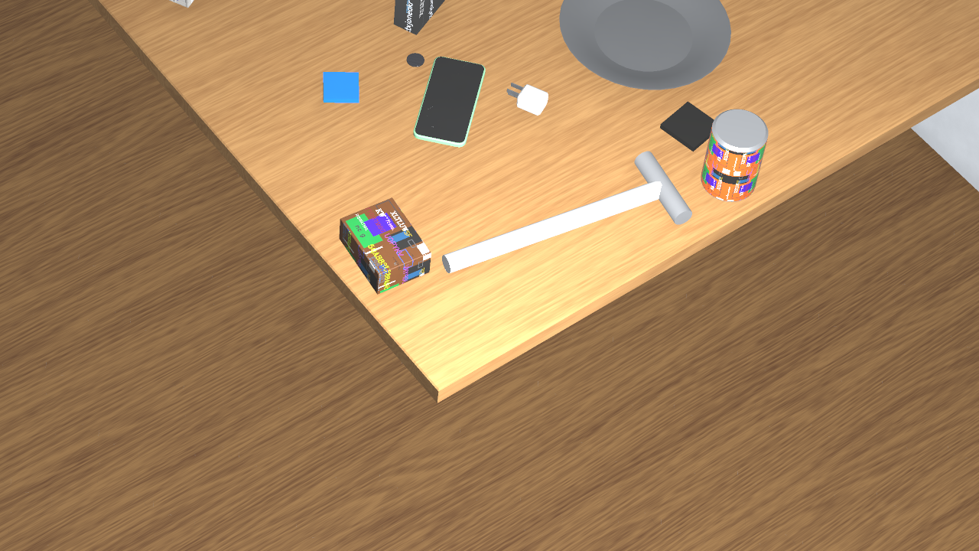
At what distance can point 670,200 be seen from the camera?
327.2 centimetres

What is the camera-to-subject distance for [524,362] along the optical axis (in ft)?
13.943

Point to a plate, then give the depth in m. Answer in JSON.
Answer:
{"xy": [647, 39], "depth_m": 3.470}

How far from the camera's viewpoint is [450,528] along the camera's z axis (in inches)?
159.04

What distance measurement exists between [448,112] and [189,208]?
1146mm

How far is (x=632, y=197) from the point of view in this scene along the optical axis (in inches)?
128.76

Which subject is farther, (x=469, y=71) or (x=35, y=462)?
(x=35, y=462)

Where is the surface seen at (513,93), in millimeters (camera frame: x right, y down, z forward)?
(33, -246, 3372)

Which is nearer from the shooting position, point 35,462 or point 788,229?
point 35,462

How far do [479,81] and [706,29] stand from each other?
0.338 metres

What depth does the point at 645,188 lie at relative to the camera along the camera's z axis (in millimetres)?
3280

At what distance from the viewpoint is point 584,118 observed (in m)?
3.379

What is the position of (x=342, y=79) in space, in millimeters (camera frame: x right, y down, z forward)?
(-199, -266, 3378)

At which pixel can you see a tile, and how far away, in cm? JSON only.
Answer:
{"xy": [688, 126], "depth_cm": 337.3}

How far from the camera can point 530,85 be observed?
337.7 centimetres

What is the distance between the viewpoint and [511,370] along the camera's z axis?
13.902 ft

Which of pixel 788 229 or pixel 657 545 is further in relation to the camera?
pixel 788 229

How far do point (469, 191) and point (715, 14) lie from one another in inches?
18.59

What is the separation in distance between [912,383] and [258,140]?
1.466m
